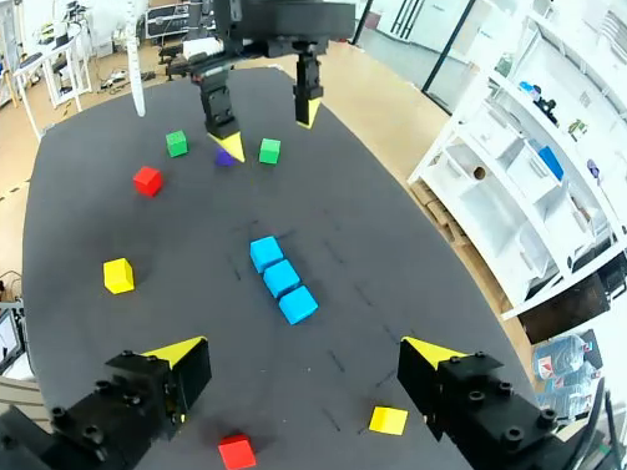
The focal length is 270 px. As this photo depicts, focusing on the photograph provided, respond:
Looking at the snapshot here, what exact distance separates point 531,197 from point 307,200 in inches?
52.44

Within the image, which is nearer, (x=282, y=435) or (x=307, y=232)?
(x=282, y=435)

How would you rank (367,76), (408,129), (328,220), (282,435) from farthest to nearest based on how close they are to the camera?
1. (367,76)
2. (408,129)
3. (328,220)
4. (282,435)

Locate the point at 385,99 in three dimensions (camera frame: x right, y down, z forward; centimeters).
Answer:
(75.8, -144.4, 244.7)

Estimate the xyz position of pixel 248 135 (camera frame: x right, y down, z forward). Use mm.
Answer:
(-120, -188, 458)

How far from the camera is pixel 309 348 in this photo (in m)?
0.288

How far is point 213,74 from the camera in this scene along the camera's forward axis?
0.545ft

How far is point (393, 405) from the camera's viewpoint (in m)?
0.268

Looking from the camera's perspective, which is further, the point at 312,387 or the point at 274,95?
the point at 274,95

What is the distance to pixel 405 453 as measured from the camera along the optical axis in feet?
0.765

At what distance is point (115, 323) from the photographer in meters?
0.235

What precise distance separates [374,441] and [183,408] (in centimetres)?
27.7

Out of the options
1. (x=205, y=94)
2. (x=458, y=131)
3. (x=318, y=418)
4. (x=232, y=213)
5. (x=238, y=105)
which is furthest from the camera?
(x=458, y=131)

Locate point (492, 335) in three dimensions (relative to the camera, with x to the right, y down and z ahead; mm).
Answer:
(318, 173, 360)

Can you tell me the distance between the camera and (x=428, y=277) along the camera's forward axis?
387mm

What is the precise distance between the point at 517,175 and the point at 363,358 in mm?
1366

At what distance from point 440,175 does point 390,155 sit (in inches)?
18.75

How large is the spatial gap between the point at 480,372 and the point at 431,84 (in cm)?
377.1

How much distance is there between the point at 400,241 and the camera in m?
0.411

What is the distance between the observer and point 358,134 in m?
1.905

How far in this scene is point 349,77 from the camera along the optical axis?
254.1cm

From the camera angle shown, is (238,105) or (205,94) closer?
(205,94)

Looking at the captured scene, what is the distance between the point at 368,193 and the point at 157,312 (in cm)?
37.3
